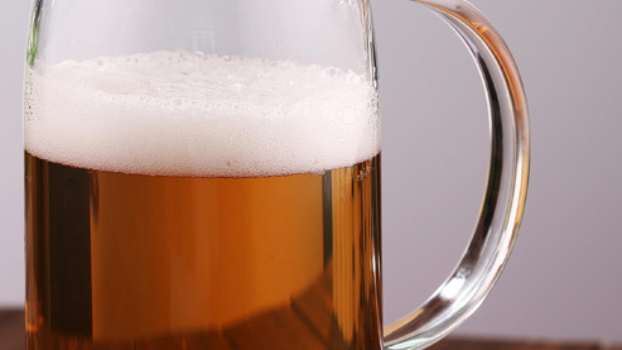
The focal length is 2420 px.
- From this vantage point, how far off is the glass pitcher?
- 701 millimeters
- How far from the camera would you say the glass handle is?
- 755 millimeters
